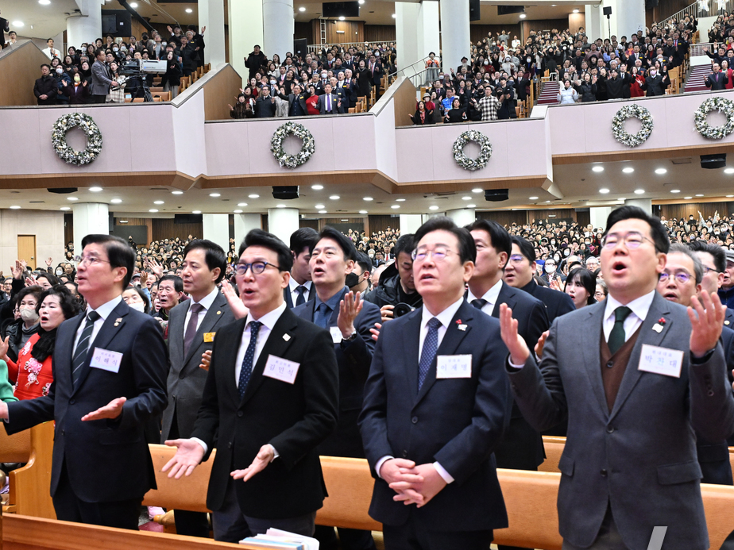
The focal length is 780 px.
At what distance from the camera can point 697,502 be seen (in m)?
1.99

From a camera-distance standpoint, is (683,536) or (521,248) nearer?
(683,536)

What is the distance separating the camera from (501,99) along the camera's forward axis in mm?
15202

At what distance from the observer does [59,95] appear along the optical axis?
1347 centimetres

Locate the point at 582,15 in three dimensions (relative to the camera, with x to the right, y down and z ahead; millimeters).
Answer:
(7861, -9469, 28034)

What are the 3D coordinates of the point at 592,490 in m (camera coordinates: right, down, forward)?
(0.59, 0.56, 2.04)

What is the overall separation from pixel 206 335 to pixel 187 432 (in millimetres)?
519

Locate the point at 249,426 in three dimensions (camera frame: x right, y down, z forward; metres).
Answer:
(-0.38, 0.49, 2.53)

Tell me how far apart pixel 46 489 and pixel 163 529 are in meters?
0.64

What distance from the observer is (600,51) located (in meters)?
16.4

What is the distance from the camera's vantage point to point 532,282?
4023 millimetres

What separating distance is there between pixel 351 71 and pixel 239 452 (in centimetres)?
1377

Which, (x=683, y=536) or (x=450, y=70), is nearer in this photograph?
(x=683, y=536)

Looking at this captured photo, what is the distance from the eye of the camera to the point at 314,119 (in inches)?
556

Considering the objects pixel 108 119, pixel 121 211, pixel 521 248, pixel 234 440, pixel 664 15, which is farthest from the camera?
pixel 664 15

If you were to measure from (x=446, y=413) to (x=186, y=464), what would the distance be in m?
0.79

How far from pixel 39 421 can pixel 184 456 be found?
929 millimetres

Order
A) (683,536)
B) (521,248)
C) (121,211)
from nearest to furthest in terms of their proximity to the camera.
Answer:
(683,536) → (521,248) → (121,211)

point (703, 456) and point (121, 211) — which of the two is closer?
point (703, 456)

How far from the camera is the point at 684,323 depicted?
2053mm

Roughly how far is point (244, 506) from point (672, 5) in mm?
29268

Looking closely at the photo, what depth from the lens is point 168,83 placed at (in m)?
14.6

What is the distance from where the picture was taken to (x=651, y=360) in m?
2.00
